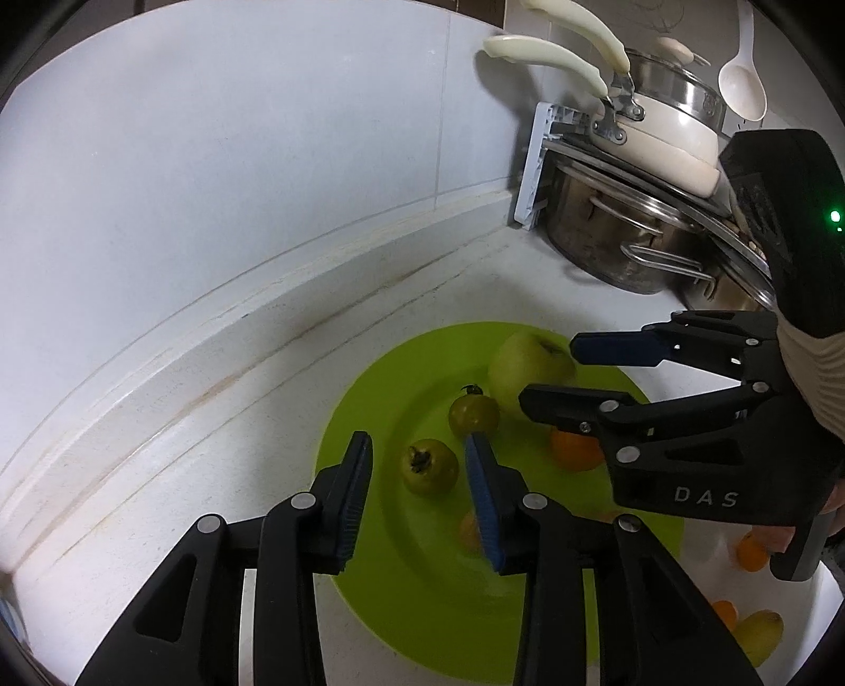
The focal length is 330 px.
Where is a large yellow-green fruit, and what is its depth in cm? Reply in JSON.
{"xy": [526, 358], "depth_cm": 16.2}
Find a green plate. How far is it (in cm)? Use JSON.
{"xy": [435, 601], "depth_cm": 11.7}
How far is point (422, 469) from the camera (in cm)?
14.5
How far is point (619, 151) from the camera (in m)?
0.238
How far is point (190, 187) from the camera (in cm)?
12.4
